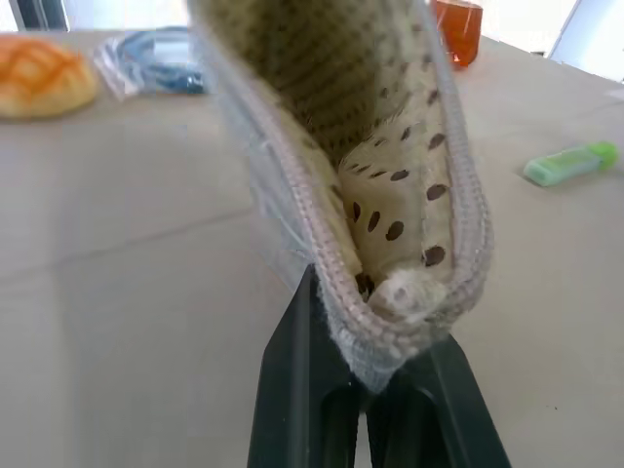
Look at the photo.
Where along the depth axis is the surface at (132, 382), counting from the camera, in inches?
approximately 5.5in
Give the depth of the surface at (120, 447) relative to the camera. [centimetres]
approximately 12.4cm
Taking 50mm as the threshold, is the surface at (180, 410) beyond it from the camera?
yes
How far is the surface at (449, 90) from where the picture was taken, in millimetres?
approximately 78mm
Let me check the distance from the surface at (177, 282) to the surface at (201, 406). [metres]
approximately 0.062m
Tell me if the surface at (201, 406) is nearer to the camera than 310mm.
yes
